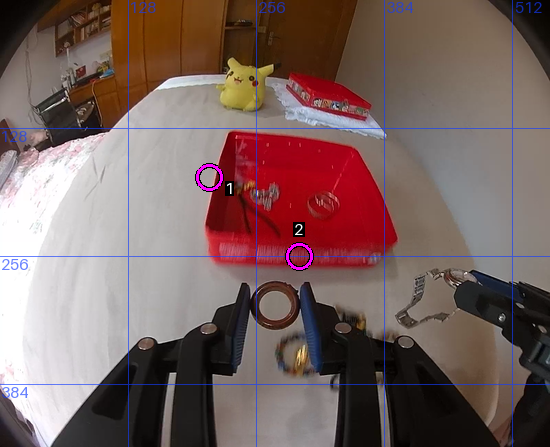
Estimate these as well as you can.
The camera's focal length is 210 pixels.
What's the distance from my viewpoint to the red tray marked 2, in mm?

259

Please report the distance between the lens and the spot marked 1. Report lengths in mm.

359

